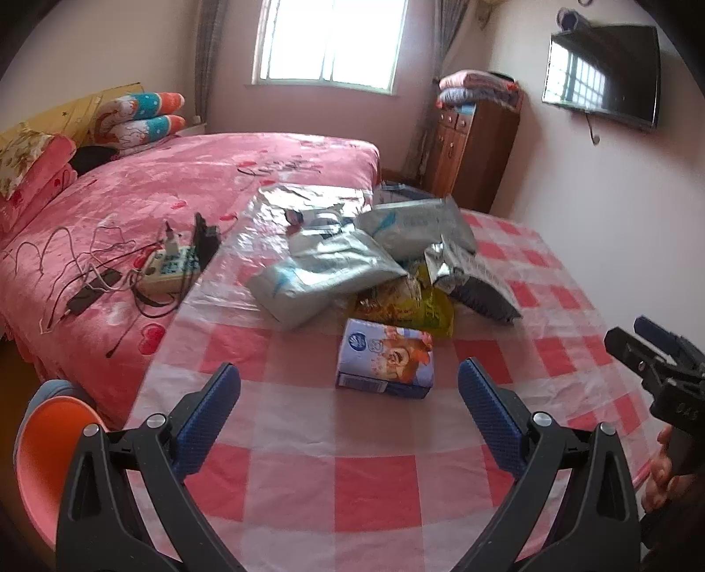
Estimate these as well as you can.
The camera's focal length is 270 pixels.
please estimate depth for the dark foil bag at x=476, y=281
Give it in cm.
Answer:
approx. 23.8 centimetres
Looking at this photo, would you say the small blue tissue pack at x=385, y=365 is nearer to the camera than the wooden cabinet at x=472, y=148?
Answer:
yes
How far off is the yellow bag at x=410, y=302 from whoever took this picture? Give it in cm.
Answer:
approx. 24.0 centimetres
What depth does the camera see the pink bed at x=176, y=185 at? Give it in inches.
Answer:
approx. 29.2 inches
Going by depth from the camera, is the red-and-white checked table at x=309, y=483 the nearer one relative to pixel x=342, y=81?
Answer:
yes
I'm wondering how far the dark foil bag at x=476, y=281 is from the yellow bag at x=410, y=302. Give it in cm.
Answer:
approx. 6.9 centimetres
